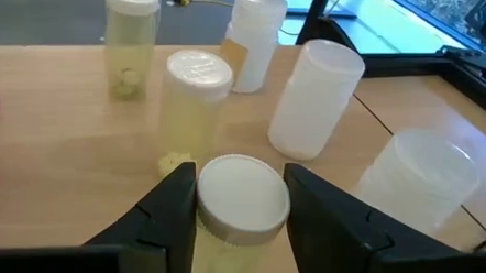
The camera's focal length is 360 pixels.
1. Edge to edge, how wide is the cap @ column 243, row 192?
I'd say 2.5 cm.
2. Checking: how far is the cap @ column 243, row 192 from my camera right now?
Roughly 9.6 cm from the viewpoint.
